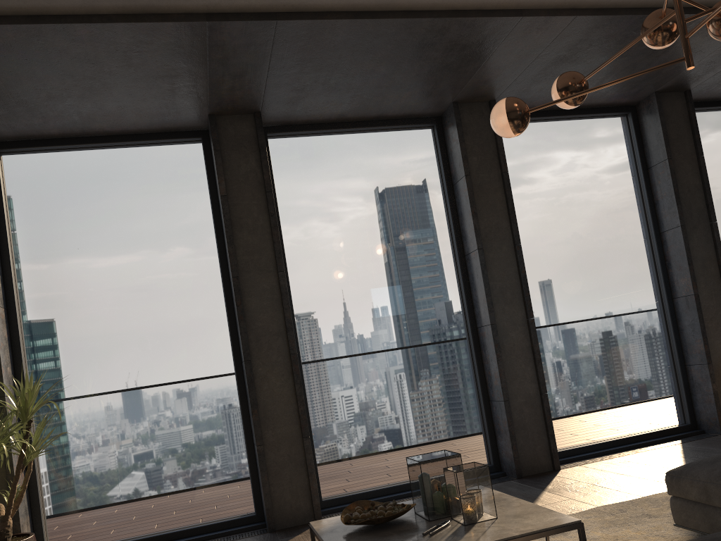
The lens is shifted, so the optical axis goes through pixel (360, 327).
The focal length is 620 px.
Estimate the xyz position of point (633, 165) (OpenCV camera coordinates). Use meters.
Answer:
(2.48, -1.48, 5.66)

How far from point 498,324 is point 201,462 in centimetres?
249

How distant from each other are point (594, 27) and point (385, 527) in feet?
11.5

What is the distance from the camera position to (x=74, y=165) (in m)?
4.53

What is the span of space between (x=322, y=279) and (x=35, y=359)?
213cm

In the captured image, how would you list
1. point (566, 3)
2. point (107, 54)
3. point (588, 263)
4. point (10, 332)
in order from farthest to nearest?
point (588, 263) → point (10, 332) → point (566, 3) → point (107, 54)

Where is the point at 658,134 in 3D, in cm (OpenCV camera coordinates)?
(261, -169, 545)

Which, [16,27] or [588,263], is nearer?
[16,27]

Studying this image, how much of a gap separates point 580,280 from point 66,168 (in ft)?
13.8

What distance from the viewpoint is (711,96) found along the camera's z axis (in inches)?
227

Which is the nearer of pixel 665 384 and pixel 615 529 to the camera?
pixel 615 529

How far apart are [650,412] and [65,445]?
473 cm

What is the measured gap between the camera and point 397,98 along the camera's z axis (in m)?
4.75

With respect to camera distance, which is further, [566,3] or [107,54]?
[566,3]

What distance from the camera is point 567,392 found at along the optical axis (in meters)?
5.27

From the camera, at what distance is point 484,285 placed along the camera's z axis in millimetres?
4870

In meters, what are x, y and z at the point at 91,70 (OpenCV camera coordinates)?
(-1.59, -1.52, 3.67)

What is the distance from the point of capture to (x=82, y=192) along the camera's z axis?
4528mm

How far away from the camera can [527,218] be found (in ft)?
17.5

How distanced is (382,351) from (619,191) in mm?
2655

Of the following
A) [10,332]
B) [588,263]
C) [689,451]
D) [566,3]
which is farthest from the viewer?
[588,263]

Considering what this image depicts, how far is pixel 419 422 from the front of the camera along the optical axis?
4.94 metres

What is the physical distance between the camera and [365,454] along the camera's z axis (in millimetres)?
4815
